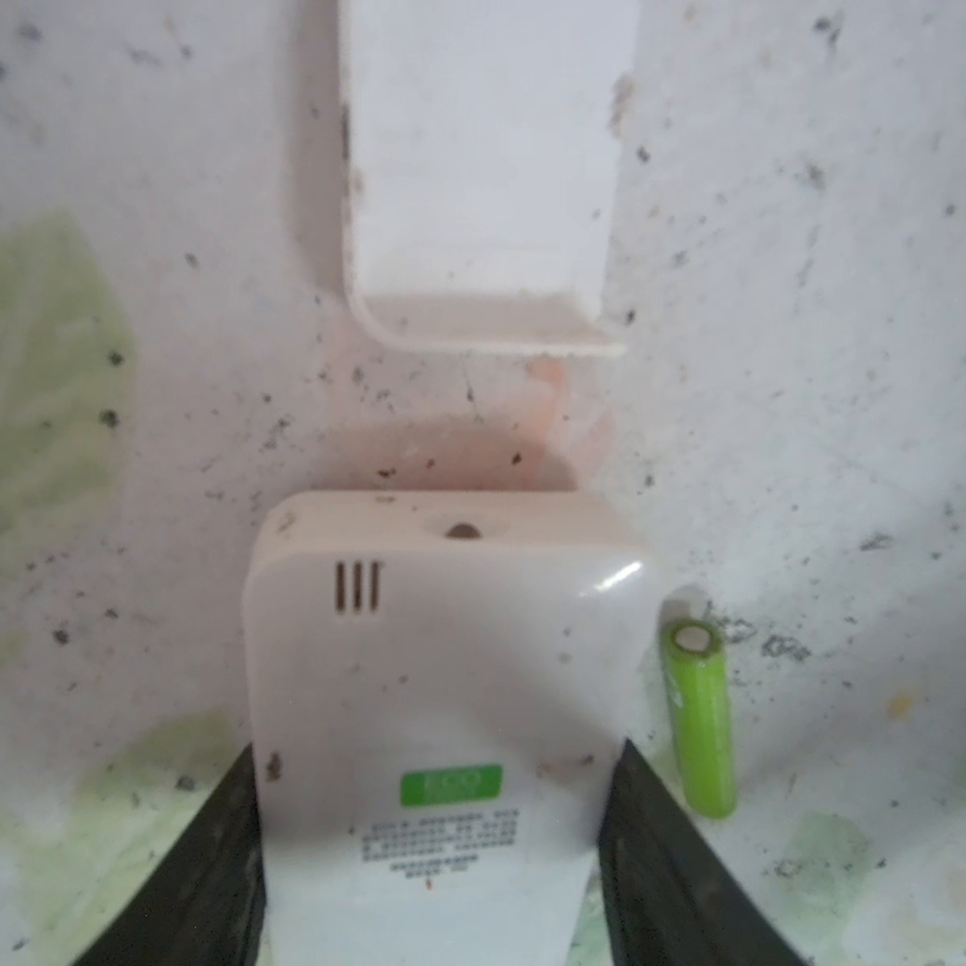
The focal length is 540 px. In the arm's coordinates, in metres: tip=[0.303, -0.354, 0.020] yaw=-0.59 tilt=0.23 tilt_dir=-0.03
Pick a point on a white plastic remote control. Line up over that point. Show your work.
White plastic remote control: pixel (443, 659)
Spot straight below the gripper: (433, 778)
Offset right in the image: about -0.002 m
Offset up in the image: about 0.035 m
Image right, in the arm's axes = (cos(yaw), sin(yaw)) = (cos(-0.59), sin(-0.59)) = (0.831, -0.556)
Image up, in the arm's axes = (-sin(yaw), cos(yaw)) = (0.556, 0.831)
Move = offset right * image right + offset up * image up = -0.002 * (0.831, -0.556) + 0.035 * (0.556, 0.831) = (0.018, 0.030) m
Goal = tip + move = (0.303, -0.354) + (0.018, 0.030) = (0.321, -0.324) m
Distance to move = sqrt(0.018^2 + 0.030^2) = 0.035 m
Lined up before moving (within 0.02 m)? 0.035 >= 0.02, so no
